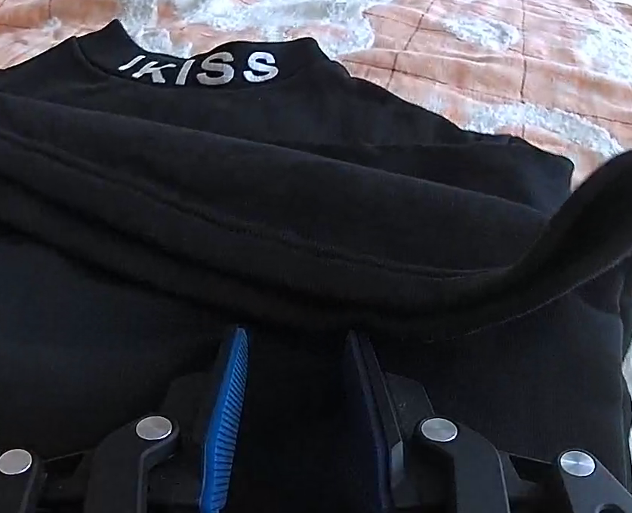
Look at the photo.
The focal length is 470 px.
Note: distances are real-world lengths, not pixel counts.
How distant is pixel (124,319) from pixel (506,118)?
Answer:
21.1 centimetres
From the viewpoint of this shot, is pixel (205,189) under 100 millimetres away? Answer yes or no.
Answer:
no
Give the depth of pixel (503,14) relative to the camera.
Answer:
33.6 centimetres
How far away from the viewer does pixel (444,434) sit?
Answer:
7.6 centimetres
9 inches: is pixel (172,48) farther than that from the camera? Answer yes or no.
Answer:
yes
